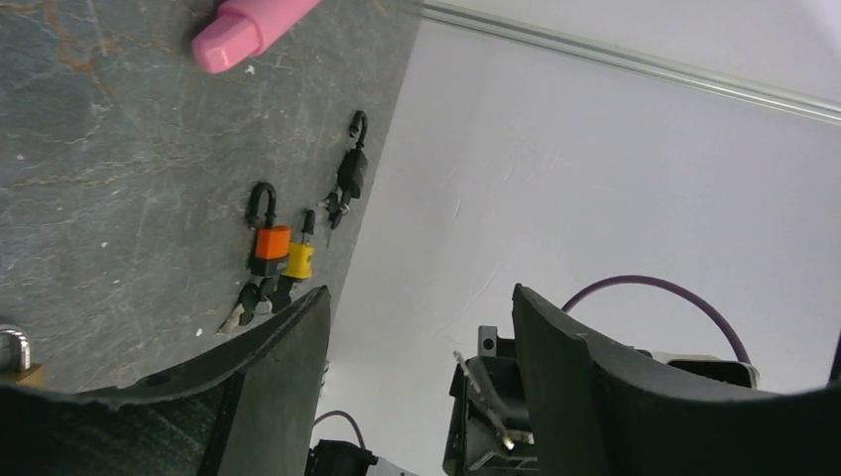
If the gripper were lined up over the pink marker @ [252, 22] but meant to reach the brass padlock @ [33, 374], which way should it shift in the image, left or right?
left
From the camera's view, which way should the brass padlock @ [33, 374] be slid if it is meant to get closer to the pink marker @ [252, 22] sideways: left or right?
right
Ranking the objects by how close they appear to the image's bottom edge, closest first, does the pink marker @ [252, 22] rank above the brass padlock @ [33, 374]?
no
